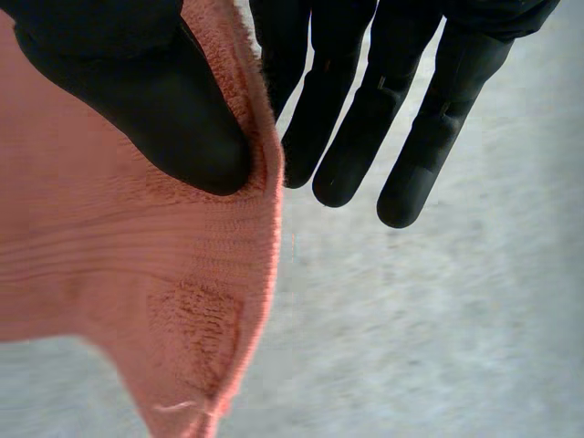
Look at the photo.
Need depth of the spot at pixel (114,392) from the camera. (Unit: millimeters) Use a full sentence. The distance between the lens and the spot at pixel (114,392) is 480mm.
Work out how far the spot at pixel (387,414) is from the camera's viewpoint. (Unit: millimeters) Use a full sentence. From where the picture was taken, the spot at pixel (387,414) is about 655mm away.
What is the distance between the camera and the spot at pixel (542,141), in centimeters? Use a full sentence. The distance between the lens and the spot at pixel (542,141) is 86.3cm.
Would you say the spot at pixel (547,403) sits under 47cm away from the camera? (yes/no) no
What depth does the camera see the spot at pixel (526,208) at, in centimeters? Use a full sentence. The spot at pixel (526,208) lies at roughly 83.2cm from the camera.
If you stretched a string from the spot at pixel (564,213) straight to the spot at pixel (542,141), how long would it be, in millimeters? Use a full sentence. The vector from the spot at pixel (564,213) to the spot at pixel (542,141) has a length of 192mm.
